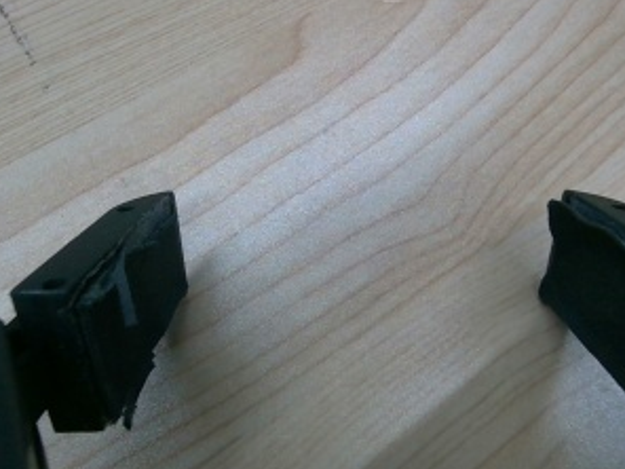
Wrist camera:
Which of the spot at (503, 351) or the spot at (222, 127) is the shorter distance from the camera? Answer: The spot at (503, 351).
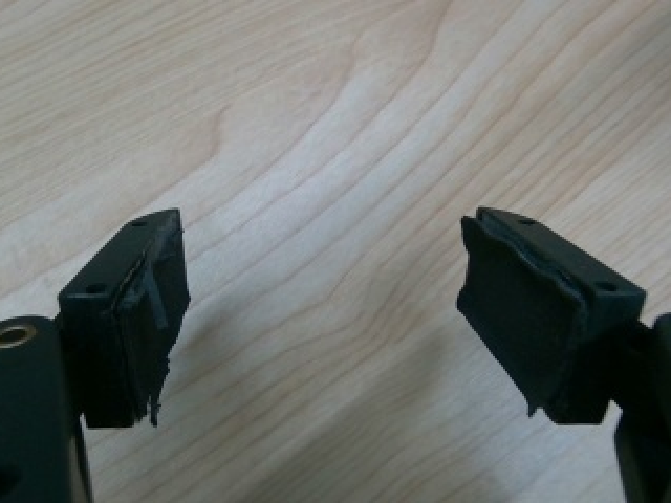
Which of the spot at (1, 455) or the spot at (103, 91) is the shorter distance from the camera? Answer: The spot at (1, 455).
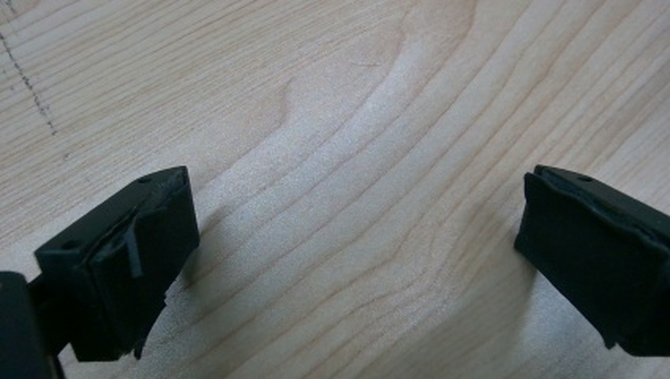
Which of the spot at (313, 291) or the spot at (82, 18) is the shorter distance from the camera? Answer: The spot at (313, 291).
